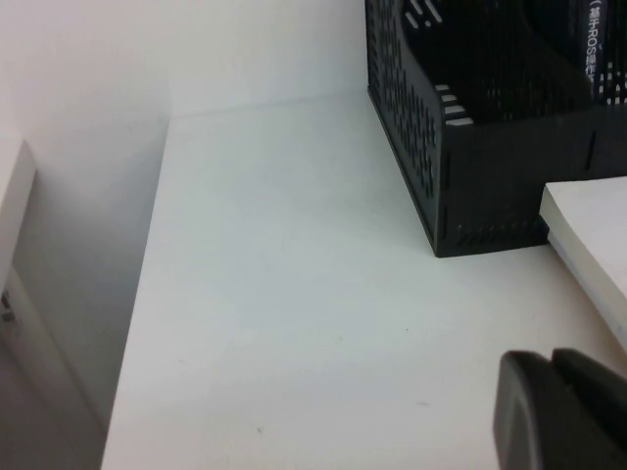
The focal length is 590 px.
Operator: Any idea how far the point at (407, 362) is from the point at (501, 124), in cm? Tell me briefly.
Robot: My estimate is 14.7 cm.
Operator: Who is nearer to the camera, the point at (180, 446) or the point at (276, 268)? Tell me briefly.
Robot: The point at (180, 446), by the look of it.
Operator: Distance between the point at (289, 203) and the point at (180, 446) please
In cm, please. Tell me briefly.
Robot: Estimated: 22.3 cm.
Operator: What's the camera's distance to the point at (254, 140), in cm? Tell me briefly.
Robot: Looks like 56.3 cm.
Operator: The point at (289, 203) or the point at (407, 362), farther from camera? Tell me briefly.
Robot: It would be the point at (289, 203).
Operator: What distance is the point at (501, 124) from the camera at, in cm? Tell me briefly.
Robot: Its depth is about 34.2 cm.
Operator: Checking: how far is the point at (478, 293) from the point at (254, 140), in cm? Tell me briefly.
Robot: roughly 27.8 cm
